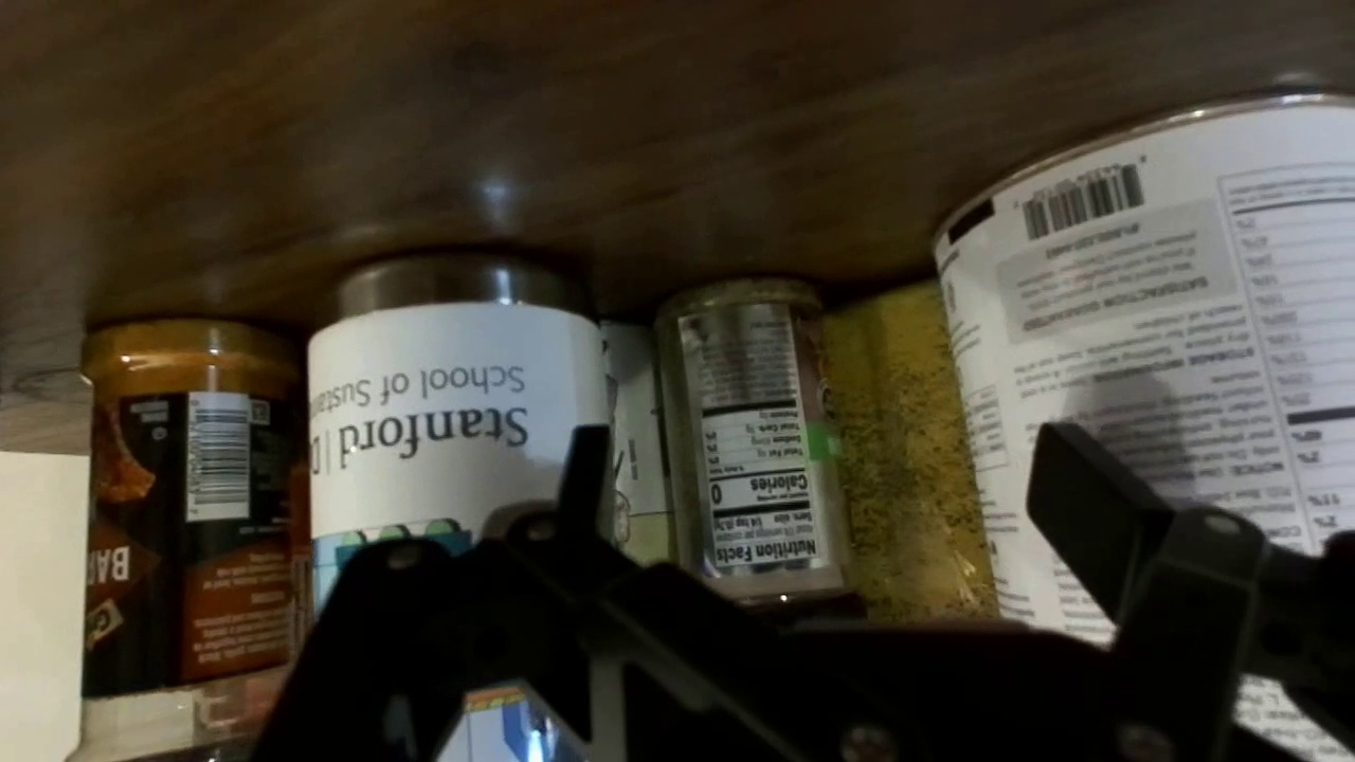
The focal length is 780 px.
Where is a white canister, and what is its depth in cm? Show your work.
Location: (458, 384)
Edge pixels: (309, 435), (607, 420)
Span in the image = √((607 − 309)² + (435 − 420)²) = 298 px
Physical span ≈ 7.2 cm
Distance = focal length × physical span / span in the image = 780 × 7.2 / 298 = 18.8 cm
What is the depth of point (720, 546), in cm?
22.2
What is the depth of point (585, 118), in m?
0.138
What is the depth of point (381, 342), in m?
0.180
